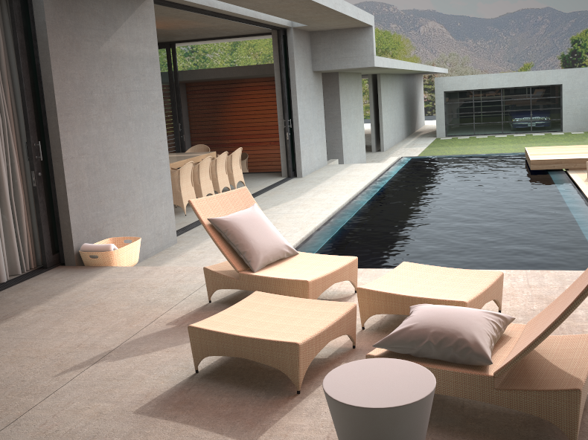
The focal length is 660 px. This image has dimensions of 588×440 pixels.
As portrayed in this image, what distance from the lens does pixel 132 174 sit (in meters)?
7.83

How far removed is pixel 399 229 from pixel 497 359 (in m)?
5.66

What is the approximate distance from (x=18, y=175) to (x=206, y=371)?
3.56 m

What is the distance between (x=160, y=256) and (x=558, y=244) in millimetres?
4728

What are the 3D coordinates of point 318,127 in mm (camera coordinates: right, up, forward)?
(589, 2255, 15892)

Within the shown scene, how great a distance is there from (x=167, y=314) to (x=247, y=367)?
4.23 ft

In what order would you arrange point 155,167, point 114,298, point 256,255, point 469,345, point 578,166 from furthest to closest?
point 578,166 → point 155,167 → point 114,298 → point 256,255 → point 469,345

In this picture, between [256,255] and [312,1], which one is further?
[312,1]

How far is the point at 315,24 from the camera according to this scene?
45.2 ft

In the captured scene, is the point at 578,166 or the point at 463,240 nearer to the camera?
the point at 463,240

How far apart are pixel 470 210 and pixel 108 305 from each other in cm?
597

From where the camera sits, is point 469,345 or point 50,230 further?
point 50,230

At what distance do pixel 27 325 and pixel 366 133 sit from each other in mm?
32053

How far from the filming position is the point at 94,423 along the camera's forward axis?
3.47m

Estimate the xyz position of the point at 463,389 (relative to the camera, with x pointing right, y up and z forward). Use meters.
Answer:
(0.79, -0.79, 3.07)

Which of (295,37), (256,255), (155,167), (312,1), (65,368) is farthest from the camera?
(295,37)

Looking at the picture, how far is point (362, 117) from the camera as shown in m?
21.2

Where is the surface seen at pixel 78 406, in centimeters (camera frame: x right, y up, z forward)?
(-117, -101, 367)

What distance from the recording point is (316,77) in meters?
15.8

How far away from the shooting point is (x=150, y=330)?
4771 millimetres

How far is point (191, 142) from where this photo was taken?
20.1m

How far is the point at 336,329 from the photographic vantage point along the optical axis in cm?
390

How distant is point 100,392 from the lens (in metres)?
3.82
